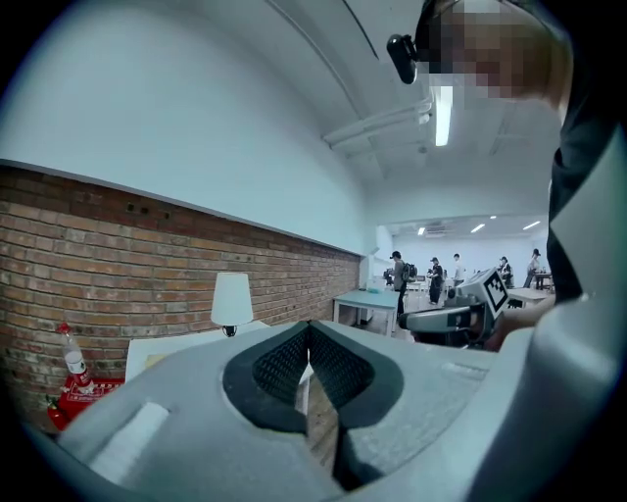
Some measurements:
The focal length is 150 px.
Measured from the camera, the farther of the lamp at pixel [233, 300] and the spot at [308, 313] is the spot at [308, 313].
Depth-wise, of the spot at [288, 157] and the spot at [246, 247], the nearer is the spot at [246, 247].
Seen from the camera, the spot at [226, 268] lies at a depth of 83.7 centimeters.
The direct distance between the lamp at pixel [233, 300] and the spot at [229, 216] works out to 50.6 centimeters.
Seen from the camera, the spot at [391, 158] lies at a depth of 247.7 centimeters.
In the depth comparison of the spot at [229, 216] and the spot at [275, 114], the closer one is the spot at [229, 216].
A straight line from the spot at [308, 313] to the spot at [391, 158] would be 314.3 centimeters long.
